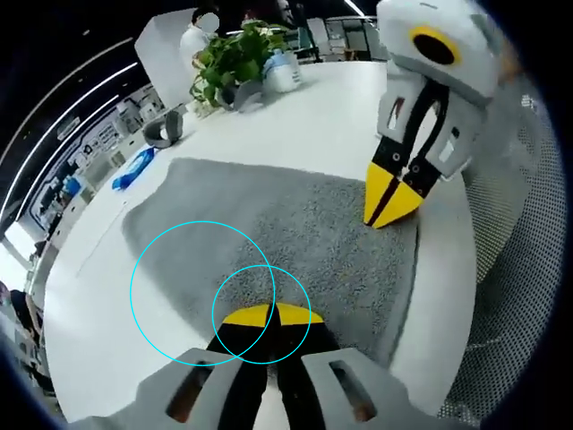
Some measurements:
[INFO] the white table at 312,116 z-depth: 0.324 m.
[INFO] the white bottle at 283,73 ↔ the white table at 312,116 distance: 0.290 m.
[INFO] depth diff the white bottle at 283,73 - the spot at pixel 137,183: 0.060 m.
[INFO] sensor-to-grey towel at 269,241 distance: 0.153 m.
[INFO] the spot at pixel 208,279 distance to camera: 0.143 m.
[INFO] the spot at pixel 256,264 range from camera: 0.141 m.
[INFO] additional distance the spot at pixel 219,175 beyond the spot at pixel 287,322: 0.163 m.
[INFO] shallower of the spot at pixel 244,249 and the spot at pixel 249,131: The spot at pixel 244,249.
